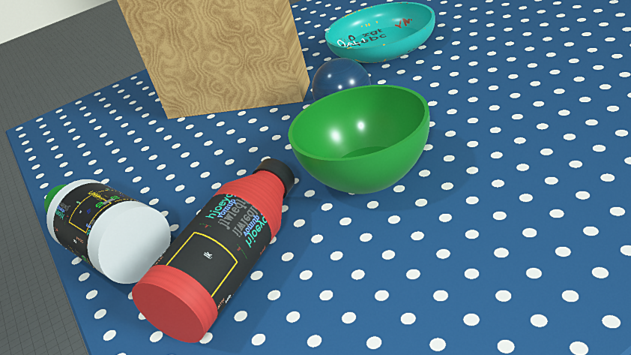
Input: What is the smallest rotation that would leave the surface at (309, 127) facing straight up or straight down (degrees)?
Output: 77
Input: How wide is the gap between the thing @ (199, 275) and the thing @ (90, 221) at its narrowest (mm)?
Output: 29
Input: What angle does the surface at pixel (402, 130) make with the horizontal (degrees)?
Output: 56
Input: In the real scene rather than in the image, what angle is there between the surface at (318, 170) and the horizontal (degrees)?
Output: 78
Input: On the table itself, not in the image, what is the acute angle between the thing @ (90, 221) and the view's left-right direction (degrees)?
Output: 41
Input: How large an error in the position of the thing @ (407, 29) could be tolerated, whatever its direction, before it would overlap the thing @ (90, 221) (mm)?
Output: 277
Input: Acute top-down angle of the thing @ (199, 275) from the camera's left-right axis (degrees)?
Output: 64
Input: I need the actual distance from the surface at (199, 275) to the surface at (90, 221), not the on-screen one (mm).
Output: 106
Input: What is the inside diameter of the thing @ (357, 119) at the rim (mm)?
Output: 100
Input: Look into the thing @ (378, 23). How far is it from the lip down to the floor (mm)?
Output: 23
